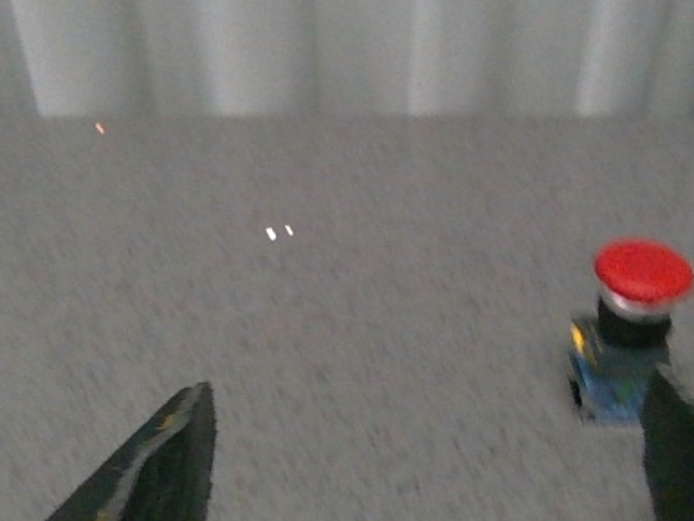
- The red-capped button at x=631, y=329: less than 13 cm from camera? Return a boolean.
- False
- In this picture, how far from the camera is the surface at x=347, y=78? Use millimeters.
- 608 mm.
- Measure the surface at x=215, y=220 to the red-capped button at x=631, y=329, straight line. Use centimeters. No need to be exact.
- 28 cm.
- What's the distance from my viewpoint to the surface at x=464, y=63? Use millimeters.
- 590 mm.
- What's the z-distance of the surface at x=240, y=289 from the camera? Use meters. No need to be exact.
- 0.41 m.
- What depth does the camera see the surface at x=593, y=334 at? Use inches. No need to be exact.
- 12 in.
